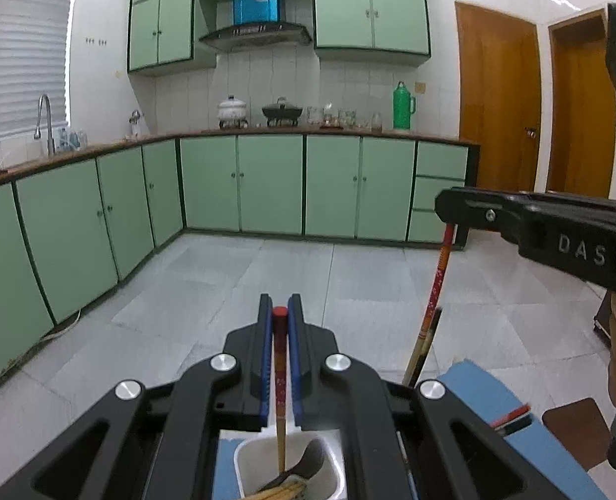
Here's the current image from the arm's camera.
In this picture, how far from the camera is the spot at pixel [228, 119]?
Approximately 6.8 feet.
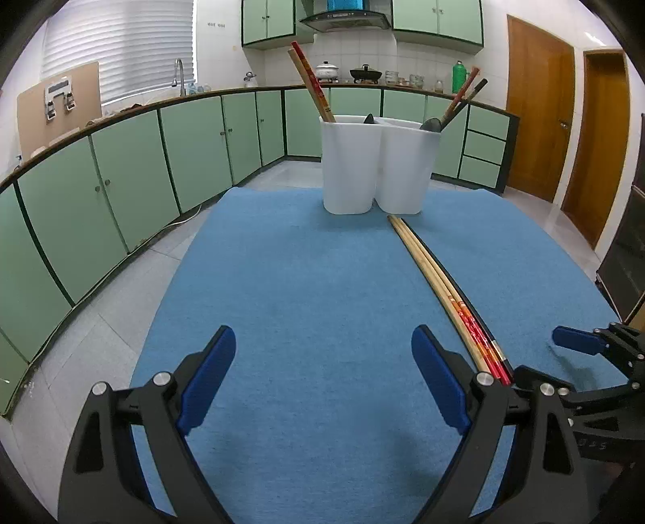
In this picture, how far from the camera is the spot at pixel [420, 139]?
Approximately 0.8 feet.
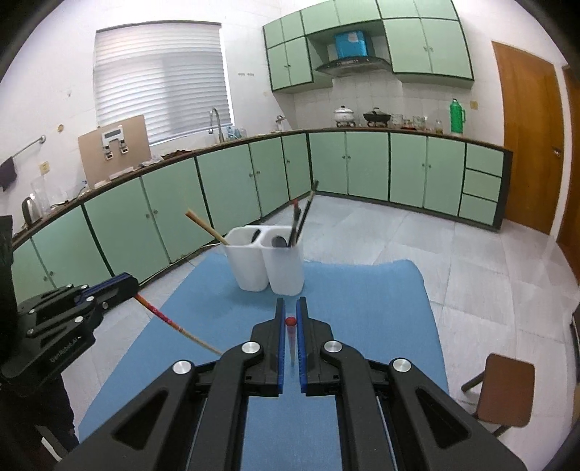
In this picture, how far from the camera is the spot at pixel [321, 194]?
Approximately 8.5 feet.
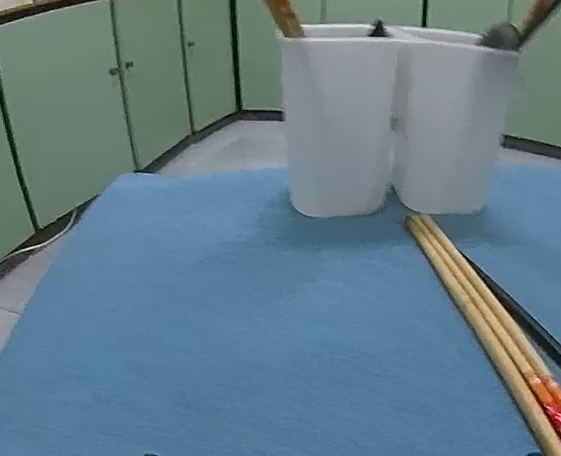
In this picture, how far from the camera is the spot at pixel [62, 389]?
Approximately 0.7 feet.
